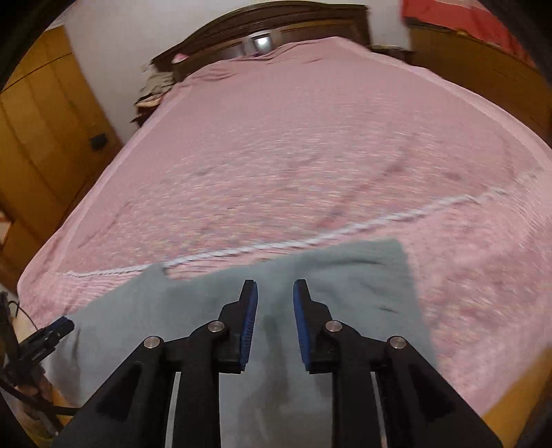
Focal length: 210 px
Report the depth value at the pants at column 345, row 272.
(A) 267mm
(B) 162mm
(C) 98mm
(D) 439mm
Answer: B
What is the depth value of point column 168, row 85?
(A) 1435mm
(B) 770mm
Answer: A
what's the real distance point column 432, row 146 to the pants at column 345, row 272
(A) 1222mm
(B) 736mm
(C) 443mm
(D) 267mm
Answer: D
